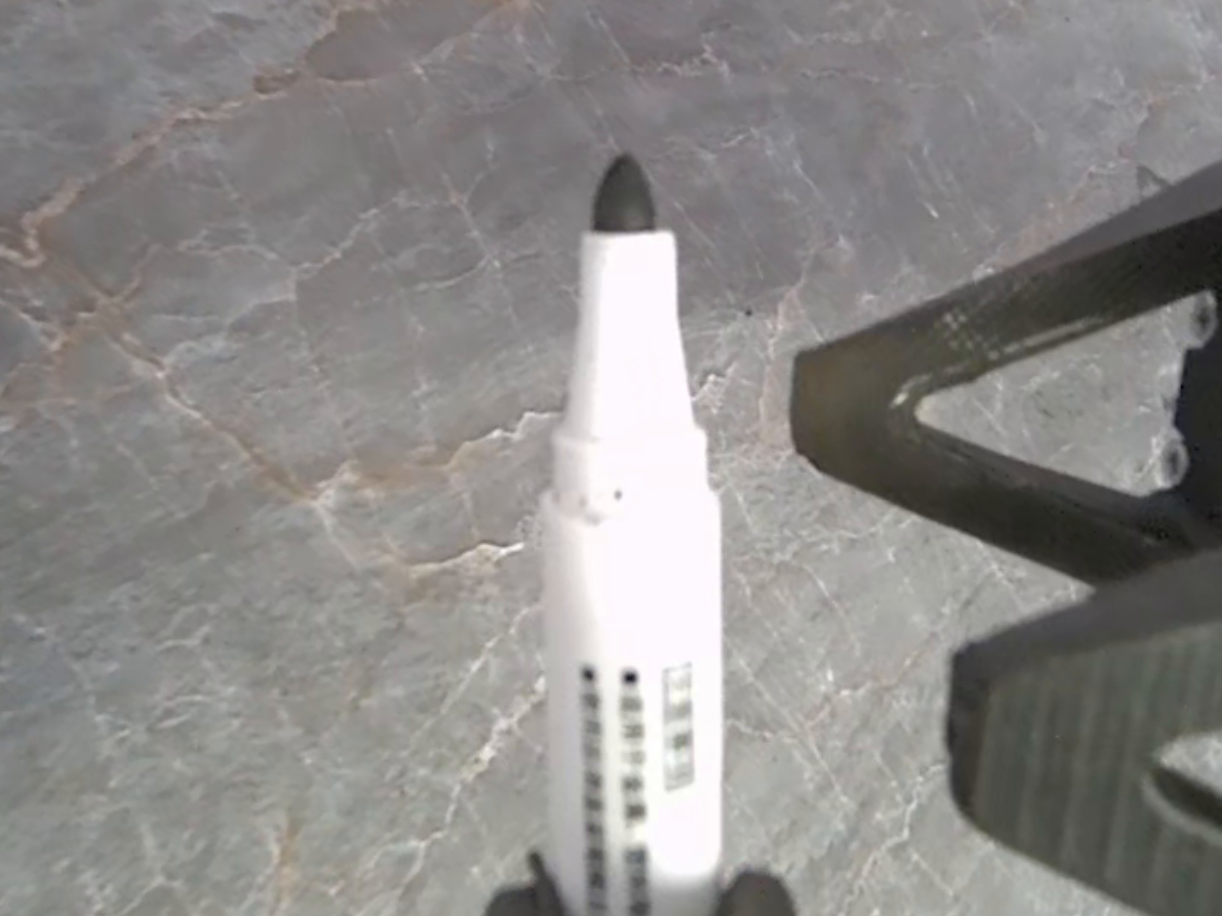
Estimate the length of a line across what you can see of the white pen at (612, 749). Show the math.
Real size: about 1.3 cm
Edge pixels: (544, 750), (722, 748)
Size in the image = sqrt((722 - 544)^2 + (750 - 748)^2) = 178 px
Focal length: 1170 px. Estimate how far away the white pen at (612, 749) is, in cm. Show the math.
Distance = focal length * real size / size in the image = 1170 * 1.3 / 178 = 8.5 cm
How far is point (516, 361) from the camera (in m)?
0.245
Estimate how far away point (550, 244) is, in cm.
26.0
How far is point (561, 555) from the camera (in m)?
0.086
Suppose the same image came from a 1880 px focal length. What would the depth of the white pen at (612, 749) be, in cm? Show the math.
Distance = focal length * real size / size in the image = 1880 * 1.3 / 178 = 13.7 cm
